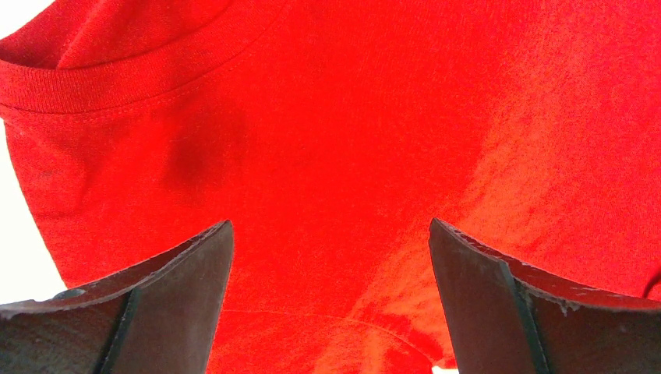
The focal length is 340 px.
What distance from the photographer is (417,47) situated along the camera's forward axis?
0.161 meters

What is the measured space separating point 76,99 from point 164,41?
4.1cm

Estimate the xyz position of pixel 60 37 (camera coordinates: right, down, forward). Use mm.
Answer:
(-105, -58, 127)

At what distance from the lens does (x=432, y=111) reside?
0.573ft

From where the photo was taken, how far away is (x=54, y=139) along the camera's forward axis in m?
0.137

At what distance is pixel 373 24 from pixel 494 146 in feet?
0.318

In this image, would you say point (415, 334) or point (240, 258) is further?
point (415, 334)

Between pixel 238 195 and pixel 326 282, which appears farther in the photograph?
pixel 326 282

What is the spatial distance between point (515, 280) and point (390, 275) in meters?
0.128

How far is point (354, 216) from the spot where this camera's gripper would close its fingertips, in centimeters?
3.9

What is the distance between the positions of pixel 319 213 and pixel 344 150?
3.6 cm

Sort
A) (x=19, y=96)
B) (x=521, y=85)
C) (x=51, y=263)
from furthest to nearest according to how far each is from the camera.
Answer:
(x=521, y=85) > (x=51, y=263) > (x=19, y=96)

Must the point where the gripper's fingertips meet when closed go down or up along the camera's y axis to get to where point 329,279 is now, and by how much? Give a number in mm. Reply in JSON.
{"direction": "down", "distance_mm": 34}

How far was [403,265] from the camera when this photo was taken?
0.675 ft

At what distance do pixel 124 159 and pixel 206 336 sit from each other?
0.087 m

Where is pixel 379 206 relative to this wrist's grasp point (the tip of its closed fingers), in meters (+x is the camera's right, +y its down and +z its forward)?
(0.026, -0.008, 0.038)

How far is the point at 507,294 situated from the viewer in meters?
0.082

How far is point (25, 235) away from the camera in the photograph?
14.9 centimetres

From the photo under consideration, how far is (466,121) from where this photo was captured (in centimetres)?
18.2

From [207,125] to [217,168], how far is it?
0.068ft

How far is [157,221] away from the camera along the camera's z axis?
0.161 meters

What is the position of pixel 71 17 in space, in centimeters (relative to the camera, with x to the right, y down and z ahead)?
(-9.9, -6.4, 12.5)

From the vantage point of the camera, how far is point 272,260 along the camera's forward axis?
18.3 centimetres

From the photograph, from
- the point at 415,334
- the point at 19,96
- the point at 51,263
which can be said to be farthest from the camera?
the point at 415,334

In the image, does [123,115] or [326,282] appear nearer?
[123,115]

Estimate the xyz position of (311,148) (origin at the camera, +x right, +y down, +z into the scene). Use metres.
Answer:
(-0.012, -0.020, 0.166)

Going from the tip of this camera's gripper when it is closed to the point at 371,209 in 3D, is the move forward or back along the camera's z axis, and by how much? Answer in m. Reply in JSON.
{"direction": "forward", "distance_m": 0.038}
